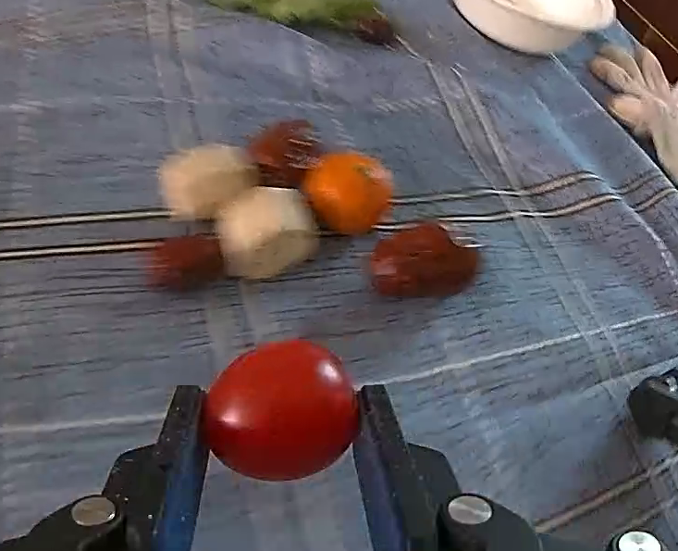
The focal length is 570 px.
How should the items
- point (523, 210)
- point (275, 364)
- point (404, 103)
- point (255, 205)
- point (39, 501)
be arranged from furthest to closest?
1. point (404, 103)
2. point (523, 210)
3. point (255, 205)
4. point (39, 501)
5. point (275, 364)

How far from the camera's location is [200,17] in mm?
317

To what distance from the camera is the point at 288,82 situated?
299mm

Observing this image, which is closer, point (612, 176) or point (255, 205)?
point (255, 205)

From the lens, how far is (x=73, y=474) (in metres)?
0.151

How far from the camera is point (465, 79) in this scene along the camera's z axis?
0.320m

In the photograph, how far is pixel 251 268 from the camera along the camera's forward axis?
208 mm

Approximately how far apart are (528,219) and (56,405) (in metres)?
0.231

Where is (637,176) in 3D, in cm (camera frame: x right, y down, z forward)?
(19.5, -6.1, 33.0)

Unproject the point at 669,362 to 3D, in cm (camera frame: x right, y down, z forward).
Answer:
(16.4, 4.4, 24.5)

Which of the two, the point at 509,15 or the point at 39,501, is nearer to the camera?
the point at 39,501

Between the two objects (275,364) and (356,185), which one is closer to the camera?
(275,364)

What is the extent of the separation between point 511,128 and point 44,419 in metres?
0.275

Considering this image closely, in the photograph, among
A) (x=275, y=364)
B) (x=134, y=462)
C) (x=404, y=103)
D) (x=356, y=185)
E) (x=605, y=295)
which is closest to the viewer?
(x=134, y=462)

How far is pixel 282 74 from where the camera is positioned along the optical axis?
30.1cm

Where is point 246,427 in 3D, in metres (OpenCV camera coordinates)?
(-0.018, 0.030, 0.108)

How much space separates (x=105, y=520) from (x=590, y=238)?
10.95 inches

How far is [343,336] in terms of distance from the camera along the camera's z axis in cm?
20.9

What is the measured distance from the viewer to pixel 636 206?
1.049ft

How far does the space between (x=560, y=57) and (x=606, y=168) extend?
0.469ft

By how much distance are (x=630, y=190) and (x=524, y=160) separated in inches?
3.41

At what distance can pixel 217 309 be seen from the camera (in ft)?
0.663

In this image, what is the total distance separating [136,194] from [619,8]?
904 mm
